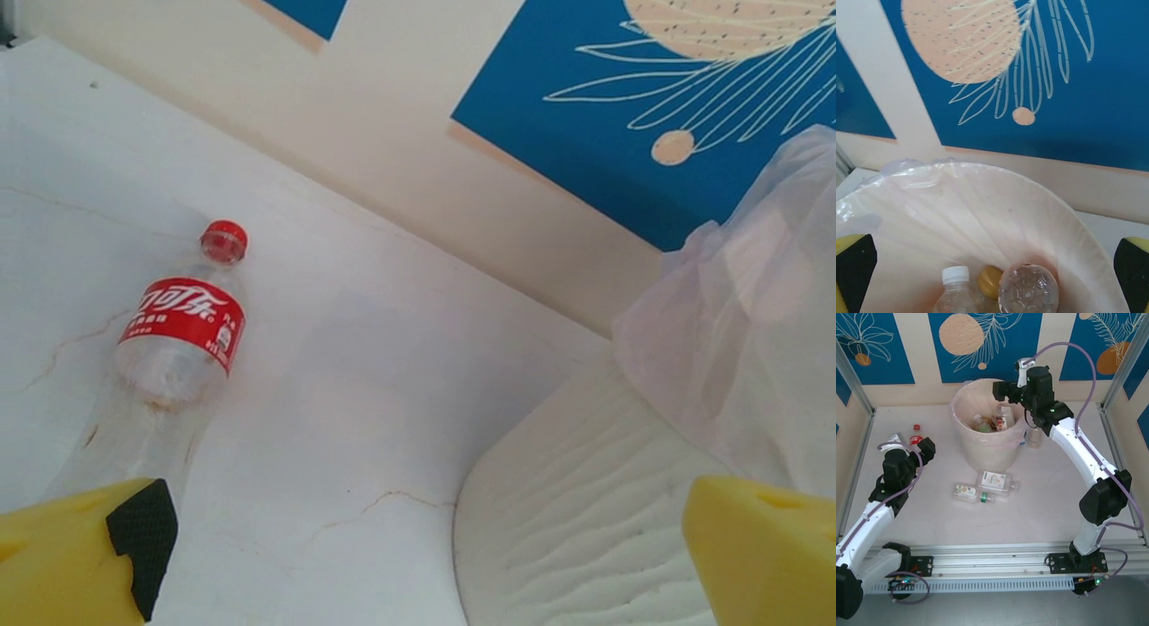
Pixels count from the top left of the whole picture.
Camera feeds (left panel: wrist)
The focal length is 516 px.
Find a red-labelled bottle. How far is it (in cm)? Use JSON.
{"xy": [183, 334], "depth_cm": 27.7}
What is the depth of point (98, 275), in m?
0.339
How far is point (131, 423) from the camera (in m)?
0.293
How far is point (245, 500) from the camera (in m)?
0.299
